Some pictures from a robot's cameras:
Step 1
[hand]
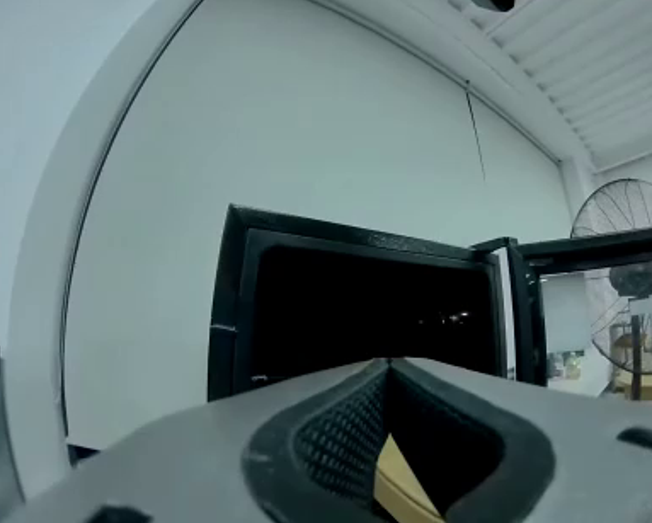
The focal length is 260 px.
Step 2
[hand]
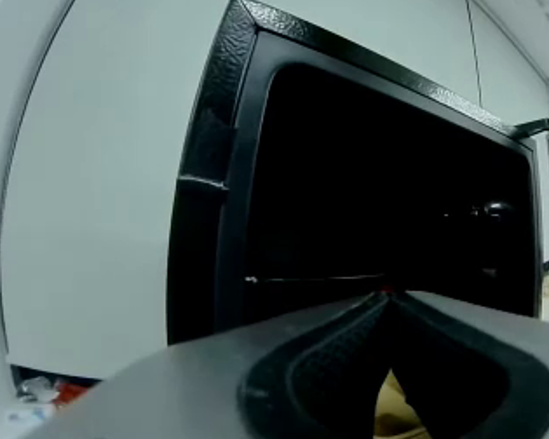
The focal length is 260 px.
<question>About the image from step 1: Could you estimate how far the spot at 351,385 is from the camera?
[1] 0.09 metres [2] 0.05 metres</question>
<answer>1</answer>
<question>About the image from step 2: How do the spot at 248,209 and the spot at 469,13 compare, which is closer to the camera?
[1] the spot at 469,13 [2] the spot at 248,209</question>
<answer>2</answer>
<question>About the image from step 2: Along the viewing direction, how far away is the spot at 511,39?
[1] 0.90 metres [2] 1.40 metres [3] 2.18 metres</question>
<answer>2</answer>
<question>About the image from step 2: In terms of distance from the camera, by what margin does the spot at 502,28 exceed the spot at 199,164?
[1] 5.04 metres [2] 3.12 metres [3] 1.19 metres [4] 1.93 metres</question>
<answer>3</answer>
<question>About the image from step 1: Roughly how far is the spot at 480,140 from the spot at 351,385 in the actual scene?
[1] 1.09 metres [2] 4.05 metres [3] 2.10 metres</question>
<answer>3</answer>
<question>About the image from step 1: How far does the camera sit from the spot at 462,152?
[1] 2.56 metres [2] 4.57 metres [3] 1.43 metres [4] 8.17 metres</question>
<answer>3</answer>
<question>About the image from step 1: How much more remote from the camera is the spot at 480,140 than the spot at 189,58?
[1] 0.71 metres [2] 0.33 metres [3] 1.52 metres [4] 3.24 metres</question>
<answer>1</answer>
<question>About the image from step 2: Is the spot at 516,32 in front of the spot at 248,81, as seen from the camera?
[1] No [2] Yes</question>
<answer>1</answer>
